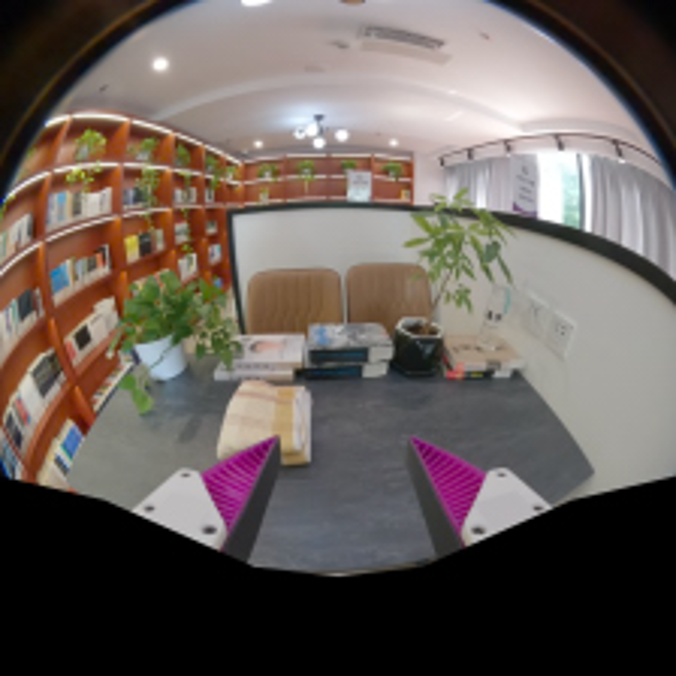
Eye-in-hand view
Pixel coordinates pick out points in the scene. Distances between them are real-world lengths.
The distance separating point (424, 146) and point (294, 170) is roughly 231.9 cm.
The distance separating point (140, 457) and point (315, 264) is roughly 144.1 cm.
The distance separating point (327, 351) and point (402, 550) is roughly 46.0 cm.
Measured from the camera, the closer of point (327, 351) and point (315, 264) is point (327, 351).
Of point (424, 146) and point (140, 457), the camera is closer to point (140, 457).
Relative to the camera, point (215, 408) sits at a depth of 54.5 cm.
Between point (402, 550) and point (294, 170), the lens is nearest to point (402, 550).
